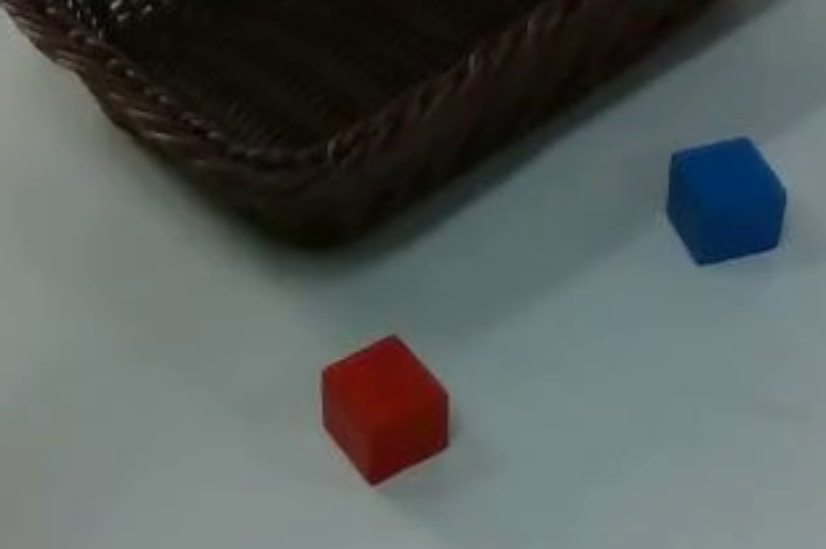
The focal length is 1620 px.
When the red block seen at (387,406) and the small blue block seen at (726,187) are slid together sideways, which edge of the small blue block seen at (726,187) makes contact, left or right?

Left.

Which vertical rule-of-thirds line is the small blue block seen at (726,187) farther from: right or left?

Left.

